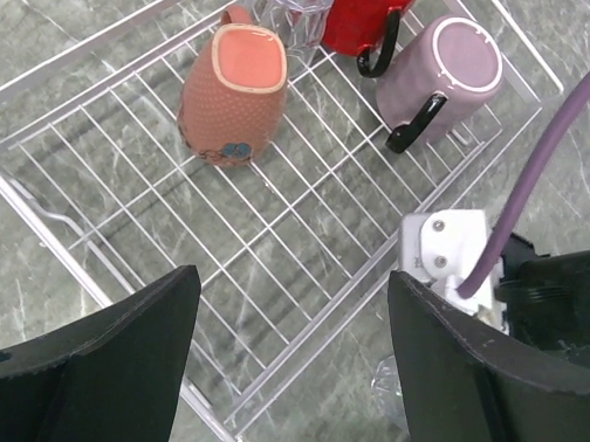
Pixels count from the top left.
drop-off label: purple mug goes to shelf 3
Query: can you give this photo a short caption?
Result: robot gripper over a wire rack of mugs
Query: Could you estimate how far the spot at pixel x=255, y=354 is from the camera? Tell me briefly.
Result: Depth: 40.5 centimeters.
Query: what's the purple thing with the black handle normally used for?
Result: it's a mug, normally used for drinking things like coffee or tea.
Query: From this vantage point, how far off is the rack @ x=289, y=234? Tell me briefly.
Result: The camera is 43.9 centimeters from the rack @ x=289, y=234.
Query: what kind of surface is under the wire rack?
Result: it's a grey, mottled surface that looks like stone.
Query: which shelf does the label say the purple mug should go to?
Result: shelf 3
